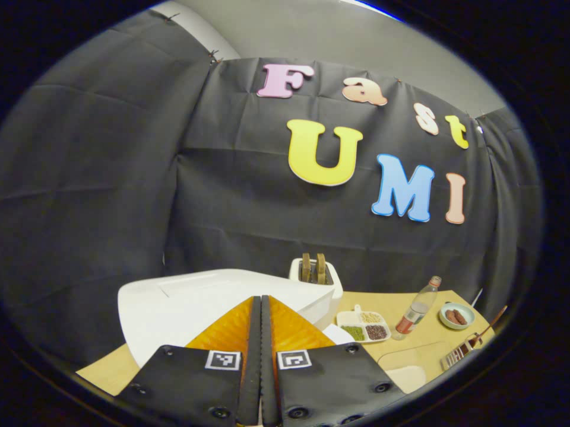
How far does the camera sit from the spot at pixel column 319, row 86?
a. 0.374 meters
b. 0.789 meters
b
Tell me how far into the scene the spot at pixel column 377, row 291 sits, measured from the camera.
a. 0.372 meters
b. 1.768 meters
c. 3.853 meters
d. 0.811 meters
d
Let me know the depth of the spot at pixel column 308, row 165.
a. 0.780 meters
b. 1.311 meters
a
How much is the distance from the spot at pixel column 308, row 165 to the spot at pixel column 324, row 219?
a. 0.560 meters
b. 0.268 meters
b
